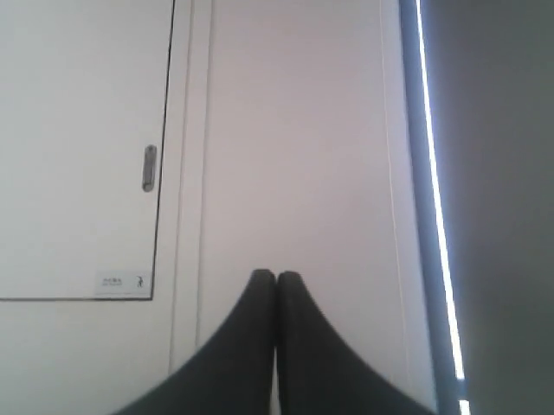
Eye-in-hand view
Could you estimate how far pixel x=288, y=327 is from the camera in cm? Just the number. 9
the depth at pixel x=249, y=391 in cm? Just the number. 6
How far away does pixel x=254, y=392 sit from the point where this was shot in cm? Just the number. 6
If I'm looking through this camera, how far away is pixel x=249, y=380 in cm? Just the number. 7
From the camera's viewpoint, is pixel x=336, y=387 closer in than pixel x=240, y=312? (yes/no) Yes
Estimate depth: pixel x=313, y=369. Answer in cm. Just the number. 7
